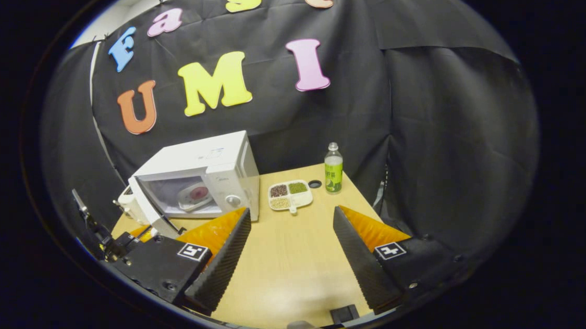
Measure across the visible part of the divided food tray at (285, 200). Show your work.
True size ~ 16.3 cm
Opposite edges: (268, 200), (311, 194)
Size in the image = sqrt((311 - 268)**2 + (200 - 194)**2) = 43 px
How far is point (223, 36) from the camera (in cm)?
60.6
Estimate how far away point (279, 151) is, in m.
0.871
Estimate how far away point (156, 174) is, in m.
0.413
